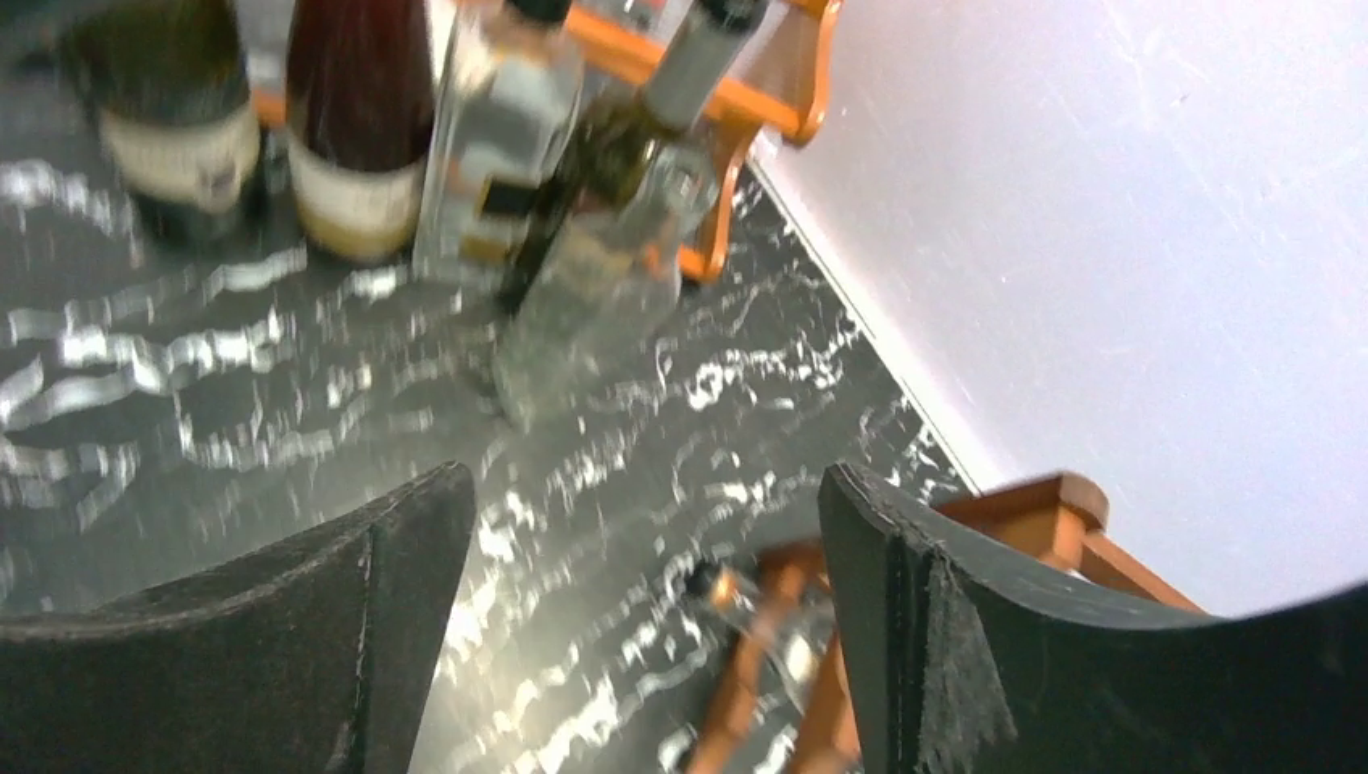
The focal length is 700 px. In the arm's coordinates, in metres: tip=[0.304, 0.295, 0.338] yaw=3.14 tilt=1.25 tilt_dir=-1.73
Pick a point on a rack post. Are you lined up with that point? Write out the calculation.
Rack post: pixel (1049, 508)
Where the gripper would land if lowered vertically: (430, 586)
Error right in the picture ≈ 0.226 m
Error up in the picture ≈ 0.020 m
Picture right, in the arm's axes = (cos(yaw), sin(yaw)) = (cos(3.14), sin(3.14)) = (-1.000, 0.002)
Picture up, in the arm's axes = (-sin(yaw), cos(yaw)) = (-0.002, -1.000)
Move = error right × picture right + error up × picture up = 0.226 × (-1.000, 0.002) + 0.020 × (-0.002, -1.000) = (-0.226, -0.020) m
Goal = tip + move = (0.304, 0.295) + (-0.226, -0.020) = (0.078, 0.275) m
Length of the move = √((-0.226)² + (-0.020)²) = 0.227 m
Lined up (within 0.02 m)? 0.227 ≥ 0.02, so no
